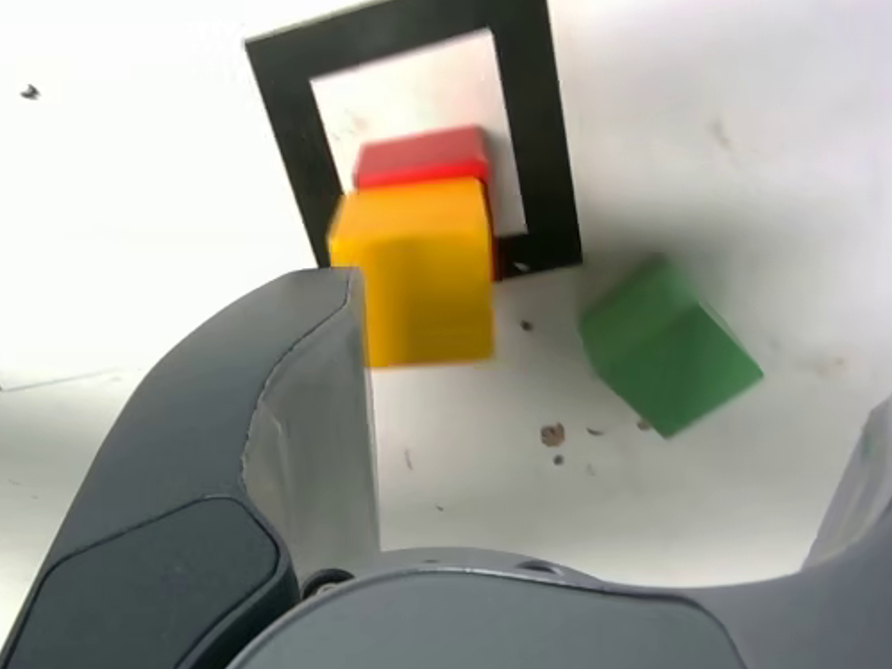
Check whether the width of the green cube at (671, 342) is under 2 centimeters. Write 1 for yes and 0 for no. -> 0
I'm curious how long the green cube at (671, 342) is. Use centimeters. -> 5.6 centimeters
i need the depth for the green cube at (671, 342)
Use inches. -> 9.0 inches
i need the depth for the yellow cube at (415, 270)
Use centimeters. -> 17.9 centimeters
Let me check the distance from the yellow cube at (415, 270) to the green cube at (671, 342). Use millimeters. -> 103 millimeters
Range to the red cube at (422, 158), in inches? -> 8.5 inches
